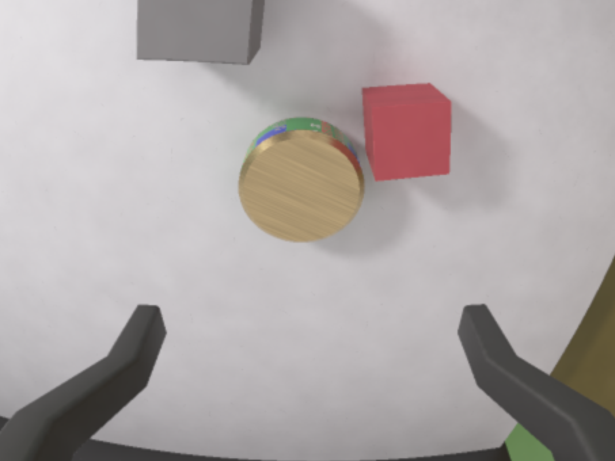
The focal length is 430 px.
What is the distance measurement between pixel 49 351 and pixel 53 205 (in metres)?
0.213

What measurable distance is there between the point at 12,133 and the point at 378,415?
0.487 meters

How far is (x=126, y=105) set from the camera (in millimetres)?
281

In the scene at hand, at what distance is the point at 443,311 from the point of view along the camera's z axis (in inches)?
15.41

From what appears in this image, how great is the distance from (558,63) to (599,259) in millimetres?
216

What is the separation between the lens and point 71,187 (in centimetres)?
31.6

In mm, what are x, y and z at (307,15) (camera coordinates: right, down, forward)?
(-1, -137, 251)

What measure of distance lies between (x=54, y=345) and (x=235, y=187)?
30.5 cm

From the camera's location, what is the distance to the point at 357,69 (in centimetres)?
27.1

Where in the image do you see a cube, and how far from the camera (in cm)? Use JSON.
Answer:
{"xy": [406, 130], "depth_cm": 24.5}

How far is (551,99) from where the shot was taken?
27.8cm

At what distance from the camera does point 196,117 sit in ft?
0.944

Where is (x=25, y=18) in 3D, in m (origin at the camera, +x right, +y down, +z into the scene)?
(-0.209, -0.151, 0.240)

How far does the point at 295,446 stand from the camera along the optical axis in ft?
1.727

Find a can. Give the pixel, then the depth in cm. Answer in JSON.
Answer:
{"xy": [302, 181], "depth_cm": 27.7}

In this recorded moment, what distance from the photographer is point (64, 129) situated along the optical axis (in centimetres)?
28.9
